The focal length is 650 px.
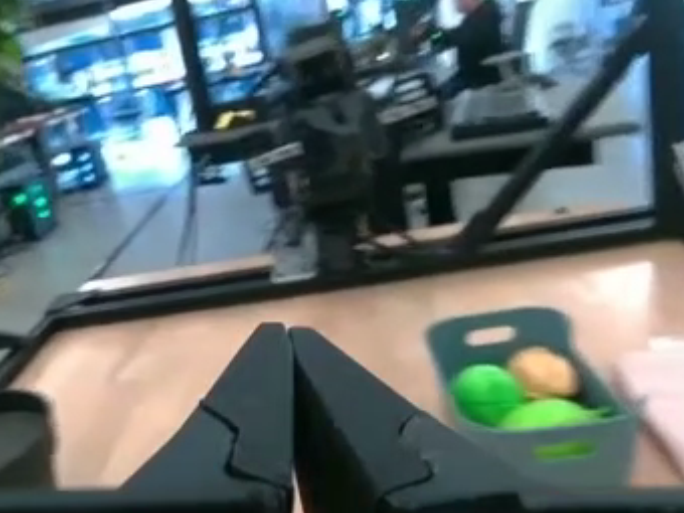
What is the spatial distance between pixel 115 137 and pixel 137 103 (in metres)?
0.297

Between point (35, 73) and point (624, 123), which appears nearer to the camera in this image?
point (624, 123)

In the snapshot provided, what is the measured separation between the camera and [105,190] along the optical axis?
474.4cm

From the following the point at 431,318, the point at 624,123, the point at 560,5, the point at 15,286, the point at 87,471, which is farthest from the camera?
the point at 560,5

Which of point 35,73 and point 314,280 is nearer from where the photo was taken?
point 314,280

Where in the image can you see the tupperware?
[532, 407]

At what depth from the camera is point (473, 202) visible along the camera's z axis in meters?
1.107

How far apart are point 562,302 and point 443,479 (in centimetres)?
61.0

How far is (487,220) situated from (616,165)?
0.334m

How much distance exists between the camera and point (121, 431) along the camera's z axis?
0.524m

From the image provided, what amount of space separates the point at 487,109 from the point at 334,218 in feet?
1.774

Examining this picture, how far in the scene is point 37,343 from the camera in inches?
27.53

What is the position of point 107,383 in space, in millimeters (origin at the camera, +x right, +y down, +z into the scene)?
(-229, 124, 611)

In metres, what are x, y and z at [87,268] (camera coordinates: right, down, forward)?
(-1.425, 0.069, 3.480)

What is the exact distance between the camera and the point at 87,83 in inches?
173.65

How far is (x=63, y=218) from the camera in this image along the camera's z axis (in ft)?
15.454

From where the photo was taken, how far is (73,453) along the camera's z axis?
503 millimetres

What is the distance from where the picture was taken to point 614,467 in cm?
38.0
